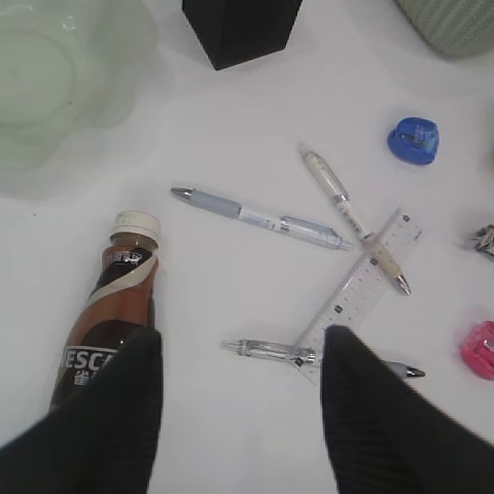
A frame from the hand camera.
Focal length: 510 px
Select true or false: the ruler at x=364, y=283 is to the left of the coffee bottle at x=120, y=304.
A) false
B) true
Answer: A
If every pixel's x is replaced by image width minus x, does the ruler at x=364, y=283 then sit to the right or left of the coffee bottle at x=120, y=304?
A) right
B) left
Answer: B
